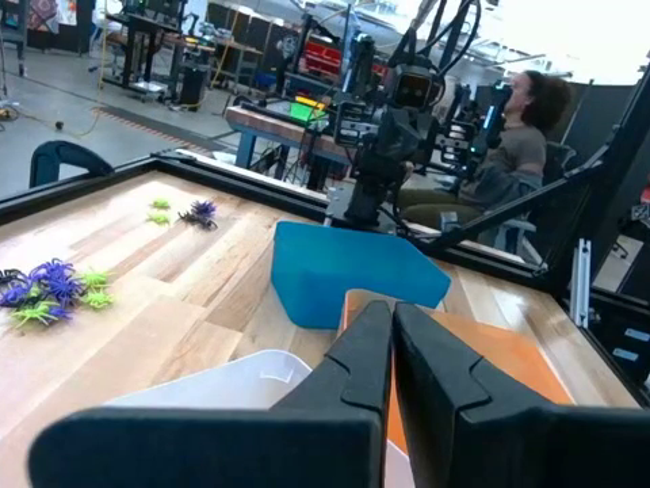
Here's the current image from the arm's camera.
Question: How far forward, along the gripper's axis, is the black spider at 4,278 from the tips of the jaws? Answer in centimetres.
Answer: ~24.2 cm

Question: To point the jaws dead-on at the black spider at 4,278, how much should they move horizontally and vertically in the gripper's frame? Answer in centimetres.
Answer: 31.1 cm left; 9.6 cm down

